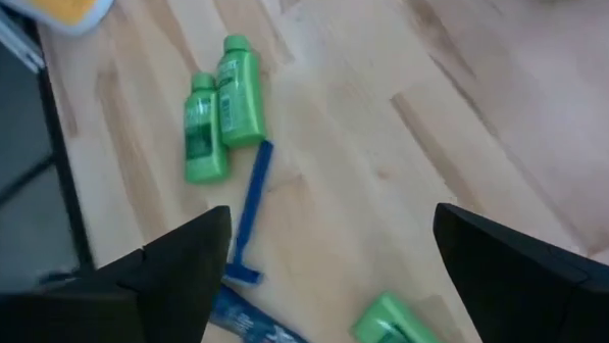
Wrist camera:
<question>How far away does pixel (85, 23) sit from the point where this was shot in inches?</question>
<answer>15.3 inches.</answer>
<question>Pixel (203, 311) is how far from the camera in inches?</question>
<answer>3.4 inches.</answer>
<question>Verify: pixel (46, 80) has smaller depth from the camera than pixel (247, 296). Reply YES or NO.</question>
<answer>NO.</answer>
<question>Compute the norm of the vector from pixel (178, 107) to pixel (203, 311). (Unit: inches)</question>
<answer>11.0 inches.</answer>
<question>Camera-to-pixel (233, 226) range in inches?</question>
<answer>11.1 inches.</answer>
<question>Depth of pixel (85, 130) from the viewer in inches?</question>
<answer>14.7 inches.</answer>
